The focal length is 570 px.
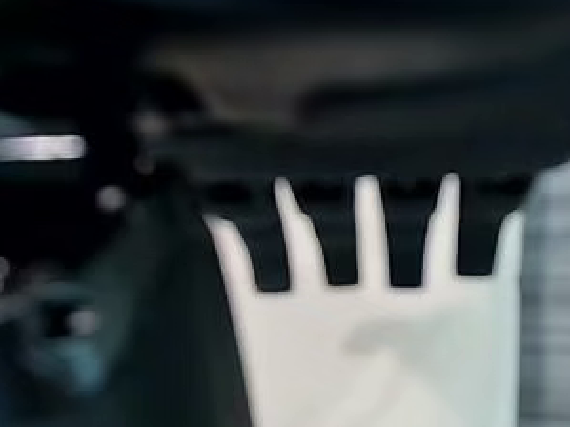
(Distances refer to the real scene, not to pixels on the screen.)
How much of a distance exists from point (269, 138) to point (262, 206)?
4.0cm

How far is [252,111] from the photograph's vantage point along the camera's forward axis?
0.07 m

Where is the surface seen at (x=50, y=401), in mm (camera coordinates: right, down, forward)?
(-27, 22, 71)

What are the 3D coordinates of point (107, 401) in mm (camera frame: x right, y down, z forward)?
(-22, 23, 74)

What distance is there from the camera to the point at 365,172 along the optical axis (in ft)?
0.26

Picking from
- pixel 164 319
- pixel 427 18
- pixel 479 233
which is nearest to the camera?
pixel 427 18

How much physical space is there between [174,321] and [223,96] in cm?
3.5

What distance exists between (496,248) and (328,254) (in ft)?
0.12

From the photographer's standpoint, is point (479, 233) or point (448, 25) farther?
point (479, 233)

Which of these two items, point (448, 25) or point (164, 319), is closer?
point (448, 25)

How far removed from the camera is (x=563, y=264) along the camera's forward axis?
60.4cm

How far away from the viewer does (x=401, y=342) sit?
257 millimetres

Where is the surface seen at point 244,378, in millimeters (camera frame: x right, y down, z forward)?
(-7, 30, 106)

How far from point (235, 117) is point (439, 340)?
224mm

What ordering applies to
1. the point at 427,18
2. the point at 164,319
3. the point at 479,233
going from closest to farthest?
the point at 427,18
the point at 164,319
the point at 479,233

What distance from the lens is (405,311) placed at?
0.27 metres

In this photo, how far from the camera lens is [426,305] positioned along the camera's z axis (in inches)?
10.59

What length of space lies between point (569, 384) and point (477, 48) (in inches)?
23.41

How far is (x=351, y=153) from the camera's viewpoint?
0.07 m

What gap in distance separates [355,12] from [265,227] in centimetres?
7.1

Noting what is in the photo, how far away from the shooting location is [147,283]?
79 mm

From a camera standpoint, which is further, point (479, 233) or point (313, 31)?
point (479, 233)

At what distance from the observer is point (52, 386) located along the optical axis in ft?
0.23
